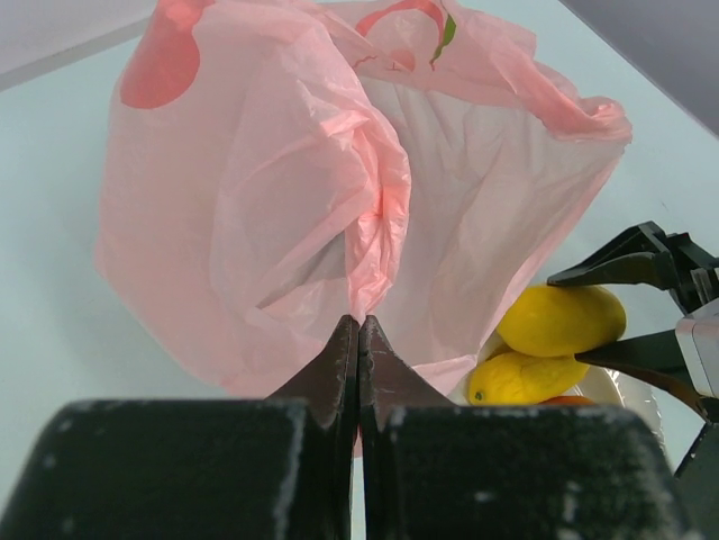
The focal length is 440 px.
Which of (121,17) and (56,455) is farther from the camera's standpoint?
(121,17)

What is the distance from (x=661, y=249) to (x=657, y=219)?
0.955ft

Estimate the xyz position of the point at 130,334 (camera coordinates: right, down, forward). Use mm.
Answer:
(-192, 55, 362)

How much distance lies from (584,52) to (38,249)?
2.313ft

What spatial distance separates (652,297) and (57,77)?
0.672m

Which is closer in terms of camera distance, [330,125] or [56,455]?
[56,455]

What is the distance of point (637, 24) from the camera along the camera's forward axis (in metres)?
0.658

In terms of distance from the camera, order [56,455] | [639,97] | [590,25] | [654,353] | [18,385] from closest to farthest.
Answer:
1. [56,455]
2. [654,353]
3. [18,385]
4. [639,97]
5. [590,25]

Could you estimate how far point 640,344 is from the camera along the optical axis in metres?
0.310

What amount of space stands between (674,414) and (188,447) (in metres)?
0.535

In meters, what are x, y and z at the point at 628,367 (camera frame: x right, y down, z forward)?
(0.188, 0.070, 0.308)

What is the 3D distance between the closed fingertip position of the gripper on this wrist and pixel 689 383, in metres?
0.235

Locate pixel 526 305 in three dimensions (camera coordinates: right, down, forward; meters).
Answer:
(0.130, 0.029, 0.349)

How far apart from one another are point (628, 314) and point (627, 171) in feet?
0.637

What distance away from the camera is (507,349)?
0.376 meters

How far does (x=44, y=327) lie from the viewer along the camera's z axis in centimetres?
35.2

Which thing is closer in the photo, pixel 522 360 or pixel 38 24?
pixel 522 360

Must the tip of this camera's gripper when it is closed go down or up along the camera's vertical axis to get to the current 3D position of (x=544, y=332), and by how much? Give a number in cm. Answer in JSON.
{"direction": "down", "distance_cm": 3.3}

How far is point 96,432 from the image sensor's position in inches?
1.32

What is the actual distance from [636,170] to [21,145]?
2.233 ft

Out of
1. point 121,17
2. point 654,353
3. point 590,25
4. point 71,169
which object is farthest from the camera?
point 590,25

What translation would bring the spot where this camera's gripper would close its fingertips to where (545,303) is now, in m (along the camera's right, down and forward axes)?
(0.147, 0.010, 0.200)

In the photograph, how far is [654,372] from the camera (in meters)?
0.287

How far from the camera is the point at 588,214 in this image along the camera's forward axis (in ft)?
1.668

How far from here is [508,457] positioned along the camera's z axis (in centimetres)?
3.2

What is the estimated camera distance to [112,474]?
32mm

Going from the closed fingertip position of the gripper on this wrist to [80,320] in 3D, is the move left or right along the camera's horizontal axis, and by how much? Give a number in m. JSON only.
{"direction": "left", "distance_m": 0.231}
